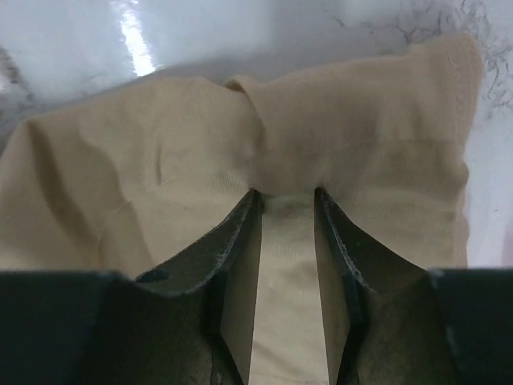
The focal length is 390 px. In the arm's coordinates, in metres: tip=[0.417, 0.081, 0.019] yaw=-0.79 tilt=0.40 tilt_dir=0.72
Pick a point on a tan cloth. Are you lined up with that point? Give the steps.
Tan cloth: pixel (112, 180)
Where the gripper would land: (287, 200)
Gap right in the picture ~ -0.063 m
Gap up in the picture ~ 0.012 m
Picture right, in the arm's axes = (cos(yaw), sin(yaw)) = (cos(-0.79), sin(-0.79)) = (0.704, -0.710)
Picture up, in the arm's axes = (-sin(yaw), cos(yaw)) = (0.710, 0.704)
Move = gap right * picture right + gap up * picture up = -0.063 * (0.704, -0.710) + 0.012 * (0.710, 0.704) = (-0.036, 0.053) m
Goal = tip + move = (0.417, 0.081) + (-0.036, 0.053) = (0.381, 0.134) m
Distance to move = sqrt((-0.036)**2 + 0.053**2) = 0.064 m
Lined up (within 0.02 m)? 0.064 >= 0.02, so no
